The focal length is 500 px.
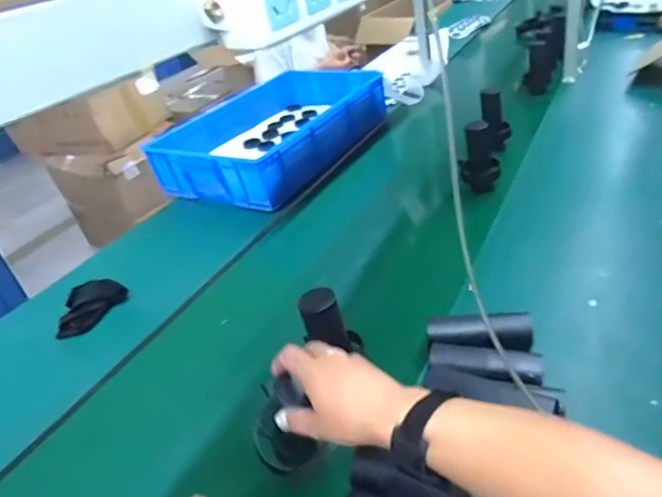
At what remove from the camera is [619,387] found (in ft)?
2.159

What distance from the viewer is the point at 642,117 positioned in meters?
1.460

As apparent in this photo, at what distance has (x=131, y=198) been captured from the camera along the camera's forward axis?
2369 millimetres

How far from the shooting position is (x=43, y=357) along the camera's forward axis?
3.345 ft

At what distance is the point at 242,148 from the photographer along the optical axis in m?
1.534

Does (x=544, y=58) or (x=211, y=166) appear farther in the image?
(x=544, y=58)

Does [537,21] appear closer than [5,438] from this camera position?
No

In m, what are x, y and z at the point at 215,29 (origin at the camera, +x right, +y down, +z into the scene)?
(-0.068, -0.135, 0.321)

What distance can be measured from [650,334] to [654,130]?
93.5 cm

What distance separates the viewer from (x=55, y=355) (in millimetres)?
1029

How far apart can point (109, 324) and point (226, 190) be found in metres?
0.407

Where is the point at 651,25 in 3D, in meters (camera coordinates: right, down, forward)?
(1.425, -0.994, 2.002)

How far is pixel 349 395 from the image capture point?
460 millimetres

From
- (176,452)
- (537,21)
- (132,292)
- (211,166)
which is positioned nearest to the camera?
(176,452)

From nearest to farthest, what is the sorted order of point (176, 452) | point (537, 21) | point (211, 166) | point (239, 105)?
point (176, 452)
point (211, 166)
point (239, 105)
point (537, 21)

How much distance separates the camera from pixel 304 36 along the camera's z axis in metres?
1.865

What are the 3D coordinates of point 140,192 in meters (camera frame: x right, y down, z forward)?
(-0.806, -0.250, 2.376)

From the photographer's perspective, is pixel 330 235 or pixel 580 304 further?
pixel 330 235

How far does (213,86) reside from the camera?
2.803 metres

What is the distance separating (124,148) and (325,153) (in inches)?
54.02

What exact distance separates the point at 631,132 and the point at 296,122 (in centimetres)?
109.6

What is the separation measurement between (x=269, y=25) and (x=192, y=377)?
762 mm

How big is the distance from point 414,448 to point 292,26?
1.092ft
